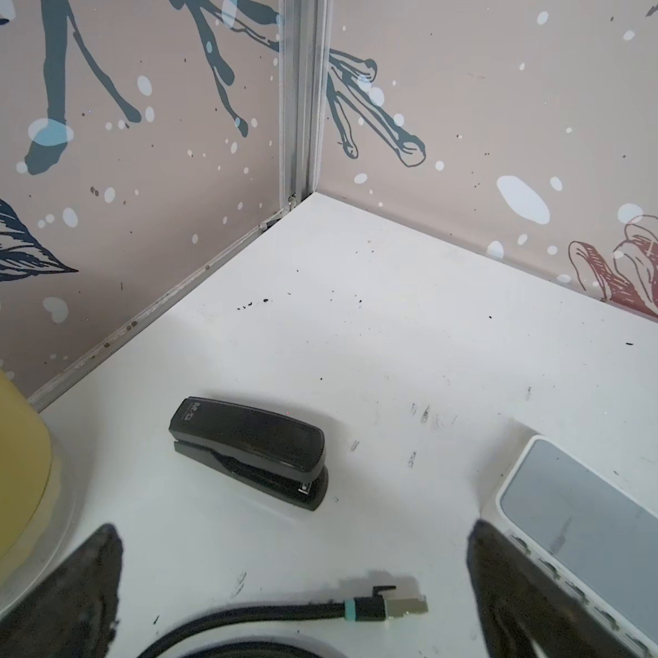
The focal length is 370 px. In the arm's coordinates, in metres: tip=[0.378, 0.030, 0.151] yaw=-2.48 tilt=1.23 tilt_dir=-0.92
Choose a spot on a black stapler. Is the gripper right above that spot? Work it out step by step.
Black stapler: at (254, 445)
Where the gripper would land: (275, 630)
Error right in the image ≈ -0.014 m
Error up in the image ≈ 0.076 m
Image right, in the arm's axes = (cos(yaw), sin(yaw)) = (cos(-2.48), sin(-2.48)) = (-0.789, -0.614)
Image up, in the arm's axes = (-sin(yaw), cos(yaw)) = (0.614, -0.789)
Move = error right × image right + error up × image up = -0.014 × (-0.789, -0.614) + 0.076 × (0.614, -0.789) = (0.058, -0.051) m
Goal = tip + move = (0.378, 0.030) + (0.058, -0.051) = (0.436, -0.021) m
Distance to move = √(0.058² + (-0.051)²) = 0.077 m
Lined up (within 0.02 m)? 0.077 ≥ 0.02, so no
